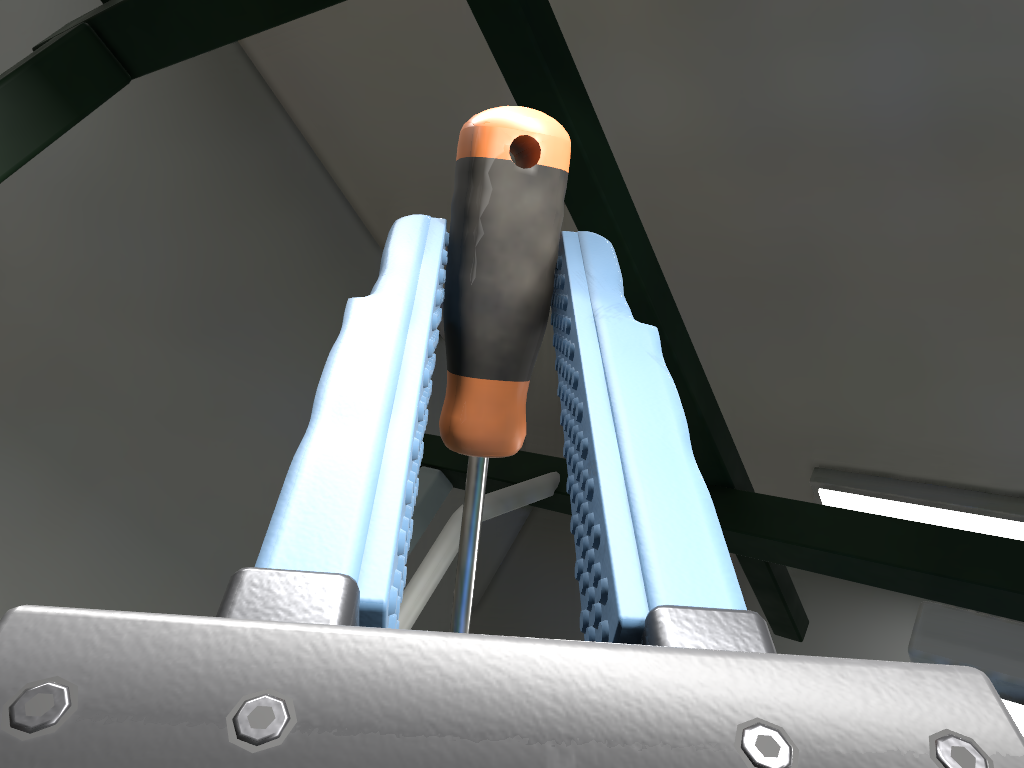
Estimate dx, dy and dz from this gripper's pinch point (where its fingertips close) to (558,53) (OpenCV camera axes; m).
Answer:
(0.022, -0.110, 0.157)

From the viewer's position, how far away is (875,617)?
6.173ft

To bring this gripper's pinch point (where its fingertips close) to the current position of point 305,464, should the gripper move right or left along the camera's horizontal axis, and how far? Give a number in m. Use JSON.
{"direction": "left", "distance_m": 0.022}

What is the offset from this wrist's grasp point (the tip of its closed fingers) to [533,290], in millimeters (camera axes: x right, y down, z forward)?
(7, 8, -11)

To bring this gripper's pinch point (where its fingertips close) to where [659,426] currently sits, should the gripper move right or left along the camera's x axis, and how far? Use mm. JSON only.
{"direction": "right", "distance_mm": 23}

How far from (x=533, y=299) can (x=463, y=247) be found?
0.017 m

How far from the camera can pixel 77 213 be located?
4.831ft

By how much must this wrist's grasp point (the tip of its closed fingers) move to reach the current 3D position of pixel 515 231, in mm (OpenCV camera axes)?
(3, -3, -14)

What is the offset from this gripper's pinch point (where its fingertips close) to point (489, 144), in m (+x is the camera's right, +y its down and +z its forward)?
(-0.002, -0.020, -0.017)

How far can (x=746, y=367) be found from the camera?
65.91 inches

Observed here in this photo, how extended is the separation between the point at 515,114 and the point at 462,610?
10.4 centimetres

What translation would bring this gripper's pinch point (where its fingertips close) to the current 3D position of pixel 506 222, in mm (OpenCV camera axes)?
(1, -5, -14)

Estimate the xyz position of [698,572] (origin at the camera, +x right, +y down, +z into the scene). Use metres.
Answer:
(0.020, 0.021, 0.085)

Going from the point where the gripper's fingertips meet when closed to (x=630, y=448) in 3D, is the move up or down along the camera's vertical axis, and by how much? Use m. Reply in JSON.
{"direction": "down", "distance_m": 0.035}

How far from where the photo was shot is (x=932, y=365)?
1415mm

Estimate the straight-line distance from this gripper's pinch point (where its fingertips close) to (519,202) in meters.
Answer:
0.018

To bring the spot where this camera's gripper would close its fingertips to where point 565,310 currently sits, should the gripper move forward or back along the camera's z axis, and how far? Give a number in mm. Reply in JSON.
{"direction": "back", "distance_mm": 24}

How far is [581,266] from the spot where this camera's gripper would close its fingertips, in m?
0.024

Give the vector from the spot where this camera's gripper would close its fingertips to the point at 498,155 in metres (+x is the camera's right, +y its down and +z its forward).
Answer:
(0.000, -0.017, -0.017)

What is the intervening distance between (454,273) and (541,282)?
0.017 meters
